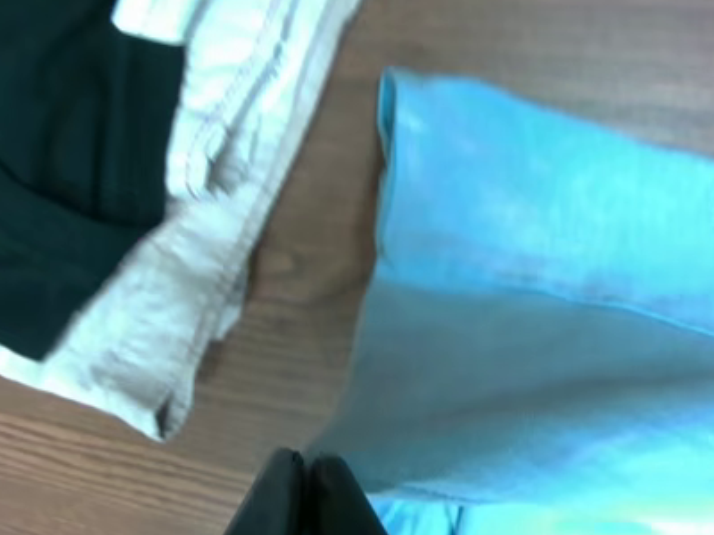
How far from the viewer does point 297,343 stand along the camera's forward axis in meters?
0.298

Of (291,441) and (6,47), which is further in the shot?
(291,441)

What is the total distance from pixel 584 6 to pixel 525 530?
0.814 feet

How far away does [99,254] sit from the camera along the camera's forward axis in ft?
0.700

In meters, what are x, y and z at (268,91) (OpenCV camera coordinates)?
(-0.038, -0.075, 0.246)

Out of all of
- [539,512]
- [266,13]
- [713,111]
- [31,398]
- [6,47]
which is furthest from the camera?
[31,398]

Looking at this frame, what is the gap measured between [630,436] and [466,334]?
8.8 centimetres

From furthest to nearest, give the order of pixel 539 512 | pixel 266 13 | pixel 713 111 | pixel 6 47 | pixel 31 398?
pixel 31 398, pixel 539 512, pixel 713 111, pixel 266 13, pixel 6 47

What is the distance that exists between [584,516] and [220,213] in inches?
8.87

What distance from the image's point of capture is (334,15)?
0.252m

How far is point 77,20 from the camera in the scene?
19.8cm

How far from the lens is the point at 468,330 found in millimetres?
286

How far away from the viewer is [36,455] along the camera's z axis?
327 mm

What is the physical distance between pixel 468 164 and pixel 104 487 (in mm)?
268

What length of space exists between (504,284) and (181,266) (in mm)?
150

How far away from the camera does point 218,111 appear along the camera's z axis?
22.1 centimetres

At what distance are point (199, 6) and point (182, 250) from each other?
0.323ft

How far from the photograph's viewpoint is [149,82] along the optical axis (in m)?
0.216

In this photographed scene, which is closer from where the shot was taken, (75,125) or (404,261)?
(75,125)

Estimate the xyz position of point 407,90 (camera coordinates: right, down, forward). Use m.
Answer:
(0.023, -0.083, 0.274)

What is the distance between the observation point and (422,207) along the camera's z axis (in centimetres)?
27.8

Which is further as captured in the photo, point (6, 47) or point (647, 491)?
point (647, 491)

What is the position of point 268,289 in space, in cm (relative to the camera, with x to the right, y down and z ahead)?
(-4.6, 1.2, 29.8)
